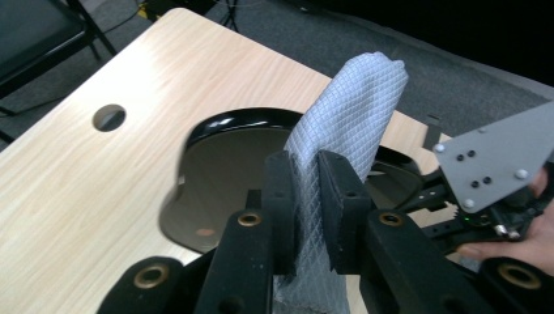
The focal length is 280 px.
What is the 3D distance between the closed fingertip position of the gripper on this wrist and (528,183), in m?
0.164

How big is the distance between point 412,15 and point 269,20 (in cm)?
73.0

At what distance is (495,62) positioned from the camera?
121.8 cm

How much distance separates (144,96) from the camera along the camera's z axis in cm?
44.7

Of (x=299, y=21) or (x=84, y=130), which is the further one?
(x=299, y=21)

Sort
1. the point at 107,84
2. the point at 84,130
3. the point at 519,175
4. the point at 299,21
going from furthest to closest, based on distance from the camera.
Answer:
the point at 299,21 > the point at 107,84 > the point at 84,130 > the point at 519,175

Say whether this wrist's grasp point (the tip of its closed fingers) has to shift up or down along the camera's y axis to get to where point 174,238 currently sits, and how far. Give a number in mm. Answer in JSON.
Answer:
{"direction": "down", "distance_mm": 65}

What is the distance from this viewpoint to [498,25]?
1.101m

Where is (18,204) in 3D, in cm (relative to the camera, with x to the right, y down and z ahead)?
(-34.2, 6.3, 37.2)

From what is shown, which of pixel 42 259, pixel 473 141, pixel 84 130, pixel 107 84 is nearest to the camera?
pixel 473 141

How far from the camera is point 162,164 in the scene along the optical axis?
399 mm

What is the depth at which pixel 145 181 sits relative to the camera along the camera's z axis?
388 millimetres

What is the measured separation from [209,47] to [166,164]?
0.223 metres

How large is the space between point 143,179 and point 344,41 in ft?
4.634

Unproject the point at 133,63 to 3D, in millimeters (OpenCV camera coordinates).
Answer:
(-240, -157, 473)

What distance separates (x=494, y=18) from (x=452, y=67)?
12.69 inches

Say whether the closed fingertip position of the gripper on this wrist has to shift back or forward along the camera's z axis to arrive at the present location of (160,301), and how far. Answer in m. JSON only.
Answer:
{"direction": "back", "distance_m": 0.064}

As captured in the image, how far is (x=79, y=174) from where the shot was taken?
0.391m

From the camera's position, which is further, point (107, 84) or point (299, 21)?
point (299, 21)

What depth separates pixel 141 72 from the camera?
0.466 m

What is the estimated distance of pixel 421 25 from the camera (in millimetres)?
1282

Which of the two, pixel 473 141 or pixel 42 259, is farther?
pixel 42 259

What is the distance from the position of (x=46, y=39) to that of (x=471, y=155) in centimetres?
101.7

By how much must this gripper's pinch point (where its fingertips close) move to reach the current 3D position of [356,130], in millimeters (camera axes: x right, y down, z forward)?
(23, -19, 5)

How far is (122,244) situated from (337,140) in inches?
13.63

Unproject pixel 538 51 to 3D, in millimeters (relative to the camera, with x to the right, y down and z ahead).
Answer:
(1017, -410, 1096)

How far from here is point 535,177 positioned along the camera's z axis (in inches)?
7.10
